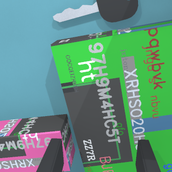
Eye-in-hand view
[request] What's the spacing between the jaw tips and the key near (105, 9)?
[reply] 8.9 cm
